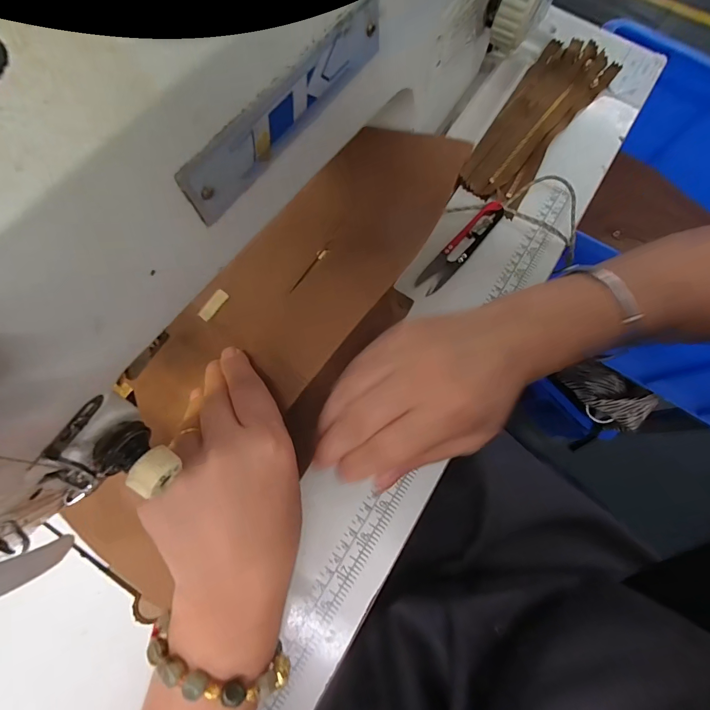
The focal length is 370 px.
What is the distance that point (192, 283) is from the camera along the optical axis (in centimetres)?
14.7

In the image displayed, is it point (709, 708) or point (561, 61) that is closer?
point (709, 708)

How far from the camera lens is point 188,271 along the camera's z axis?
0.14m

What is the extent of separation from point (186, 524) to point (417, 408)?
0.401 feet

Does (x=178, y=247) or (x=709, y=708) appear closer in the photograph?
(x=178, y=247)

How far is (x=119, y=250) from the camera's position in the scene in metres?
0.11

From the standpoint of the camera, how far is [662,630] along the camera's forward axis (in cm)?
20.4

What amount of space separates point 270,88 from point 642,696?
1.093 ft

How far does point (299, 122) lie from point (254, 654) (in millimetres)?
241

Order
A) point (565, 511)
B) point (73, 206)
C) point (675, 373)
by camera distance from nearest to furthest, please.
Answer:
point (73, 206) < point (565, 511) < point (675, 373)

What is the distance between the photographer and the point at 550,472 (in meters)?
0.46

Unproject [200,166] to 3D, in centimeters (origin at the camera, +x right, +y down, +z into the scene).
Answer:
(-4.9, -6.0, 11.9)

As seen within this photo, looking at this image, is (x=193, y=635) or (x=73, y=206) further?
(x=193, y=635)

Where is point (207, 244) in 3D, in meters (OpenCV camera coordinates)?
(-0.056, -0.042, 0.141)

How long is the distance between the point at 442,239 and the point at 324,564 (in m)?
0.27

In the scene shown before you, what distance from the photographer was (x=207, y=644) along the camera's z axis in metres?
0.18

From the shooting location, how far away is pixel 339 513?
0.28m

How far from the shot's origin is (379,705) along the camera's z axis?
14.33 inches

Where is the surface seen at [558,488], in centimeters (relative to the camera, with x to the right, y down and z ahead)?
(24.4, 16.0, 44.8)

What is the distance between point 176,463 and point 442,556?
0.36 meters

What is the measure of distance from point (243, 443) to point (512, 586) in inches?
15.08

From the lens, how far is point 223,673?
17.7 cm

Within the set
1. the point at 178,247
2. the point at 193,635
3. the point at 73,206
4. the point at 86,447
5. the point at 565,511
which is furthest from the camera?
the point at 565,511
